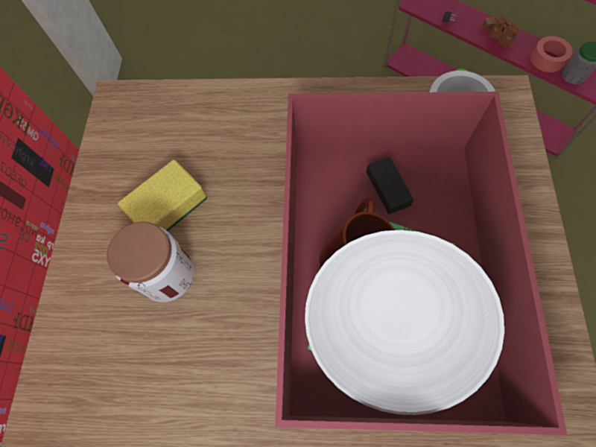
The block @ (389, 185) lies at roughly 582 mm from the camera.
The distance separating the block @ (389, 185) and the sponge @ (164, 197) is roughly 310 mm.
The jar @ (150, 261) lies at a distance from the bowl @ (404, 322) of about 289 mm.
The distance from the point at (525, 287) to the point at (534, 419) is 130 mm.
